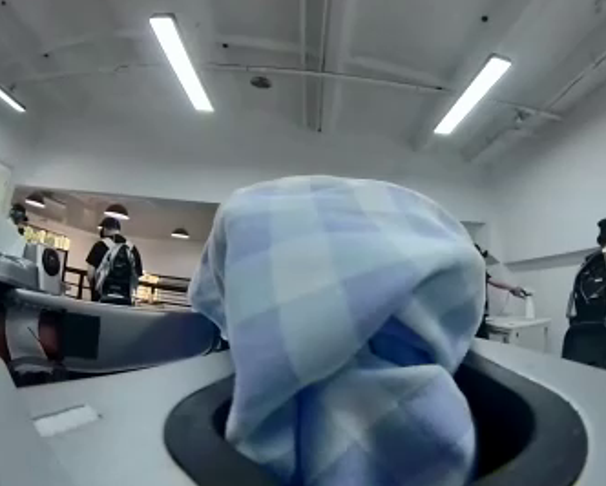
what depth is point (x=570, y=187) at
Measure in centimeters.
Depth: 199.8 centimeters.
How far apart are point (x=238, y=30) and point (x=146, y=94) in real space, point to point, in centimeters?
Best guess: 192.6 centimeters.
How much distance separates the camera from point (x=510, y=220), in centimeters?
It's about 310.6 centimeters away.
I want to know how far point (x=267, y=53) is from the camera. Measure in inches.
Maybe 101.8 inches.
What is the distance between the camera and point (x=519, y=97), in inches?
84.8 inches from the camera.
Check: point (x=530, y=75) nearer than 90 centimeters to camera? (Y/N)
N
